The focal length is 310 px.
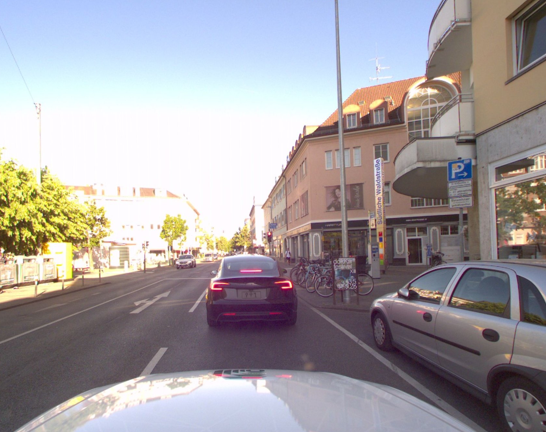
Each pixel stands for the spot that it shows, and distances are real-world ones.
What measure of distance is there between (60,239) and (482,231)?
70.9ft

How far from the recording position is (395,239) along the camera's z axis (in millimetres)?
26345

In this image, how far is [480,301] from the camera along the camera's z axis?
3.24m

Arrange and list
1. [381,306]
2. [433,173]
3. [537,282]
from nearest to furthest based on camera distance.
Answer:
[537,282], [381,306], [433,173]

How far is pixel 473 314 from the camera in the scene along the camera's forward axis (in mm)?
3052

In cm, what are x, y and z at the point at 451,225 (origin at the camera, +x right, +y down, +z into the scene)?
(1323, 84, 2568)

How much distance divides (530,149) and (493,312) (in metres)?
6.84

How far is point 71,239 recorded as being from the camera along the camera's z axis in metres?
20.0

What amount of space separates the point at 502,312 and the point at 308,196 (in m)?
26.4

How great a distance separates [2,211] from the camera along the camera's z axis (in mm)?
14265

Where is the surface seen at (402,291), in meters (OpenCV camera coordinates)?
(1.62, 0.97, 4.18)

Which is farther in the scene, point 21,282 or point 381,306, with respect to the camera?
point 21,282

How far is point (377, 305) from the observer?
5.00 metres

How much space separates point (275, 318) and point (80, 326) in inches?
172

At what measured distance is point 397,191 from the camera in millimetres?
13397

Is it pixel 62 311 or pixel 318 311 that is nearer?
pixel 318 311

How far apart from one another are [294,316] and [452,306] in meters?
3.44

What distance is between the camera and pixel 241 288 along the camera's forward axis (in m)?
5.72

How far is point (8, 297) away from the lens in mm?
11328

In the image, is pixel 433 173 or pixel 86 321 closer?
pixel 86 321

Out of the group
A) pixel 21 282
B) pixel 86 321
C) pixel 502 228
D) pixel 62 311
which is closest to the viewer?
pixel 86 321

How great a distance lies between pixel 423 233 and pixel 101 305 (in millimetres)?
24331

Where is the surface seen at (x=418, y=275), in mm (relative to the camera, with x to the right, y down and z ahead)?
(1815, 763, 4204)
